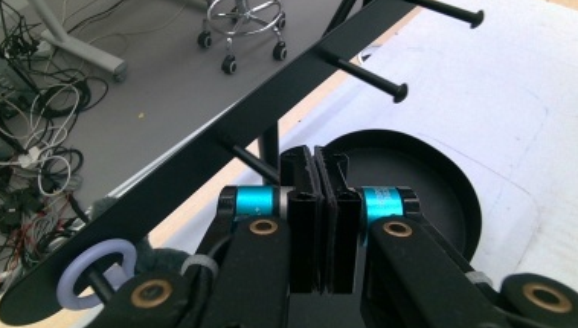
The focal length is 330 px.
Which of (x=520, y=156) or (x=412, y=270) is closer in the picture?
(x=412, y=270)

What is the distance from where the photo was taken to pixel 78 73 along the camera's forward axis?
1376mm

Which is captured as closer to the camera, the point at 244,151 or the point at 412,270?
the point at 412,270

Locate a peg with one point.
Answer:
(250, 162)

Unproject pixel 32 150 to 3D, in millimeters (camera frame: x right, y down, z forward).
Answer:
(-905, -49, 1131)

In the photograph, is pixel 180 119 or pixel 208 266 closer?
pixel 208 266

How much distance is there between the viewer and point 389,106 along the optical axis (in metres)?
0.380

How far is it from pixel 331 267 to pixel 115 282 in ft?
0.229

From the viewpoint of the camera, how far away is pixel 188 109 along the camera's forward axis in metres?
1.263

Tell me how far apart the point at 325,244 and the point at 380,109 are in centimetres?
31.9

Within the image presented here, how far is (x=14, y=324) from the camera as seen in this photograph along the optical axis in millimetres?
102

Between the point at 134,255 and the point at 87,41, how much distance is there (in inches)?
68.93

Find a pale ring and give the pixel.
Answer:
[99, 273]

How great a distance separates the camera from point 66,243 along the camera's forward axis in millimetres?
101

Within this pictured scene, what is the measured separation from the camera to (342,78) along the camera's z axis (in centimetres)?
41.0

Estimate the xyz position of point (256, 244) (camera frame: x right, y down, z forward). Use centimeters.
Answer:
(-0.6, 1.6, 6.6)

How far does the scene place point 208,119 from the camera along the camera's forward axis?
123.5cm

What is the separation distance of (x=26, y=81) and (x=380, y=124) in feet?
4.698

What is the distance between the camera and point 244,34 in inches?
52.94
